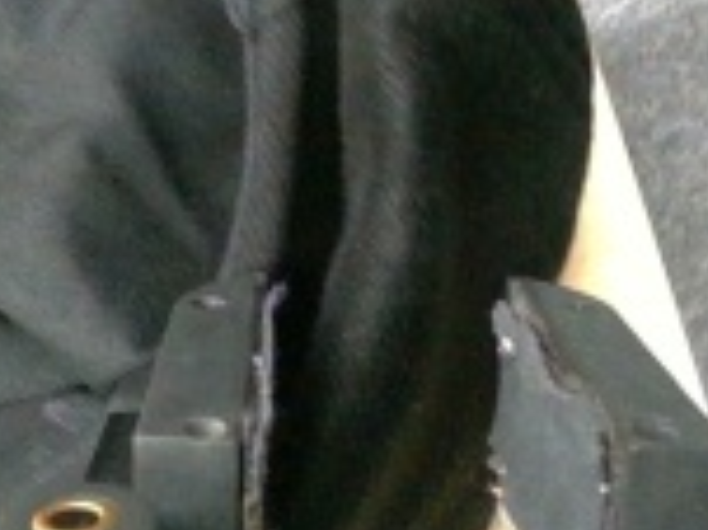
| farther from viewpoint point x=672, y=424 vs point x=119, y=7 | point x=119, y=7 |
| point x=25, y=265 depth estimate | 134mm |
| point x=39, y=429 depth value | 155mm |
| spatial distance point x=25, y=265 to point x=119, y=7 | 43mm |
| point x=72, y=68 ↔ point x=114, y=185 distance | 21mm |
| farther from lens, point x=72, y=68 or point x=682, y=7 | point x=682, y=7 |
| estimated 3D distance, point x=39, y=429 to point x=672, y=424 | 108mm |
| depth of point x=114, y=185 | 140mm |
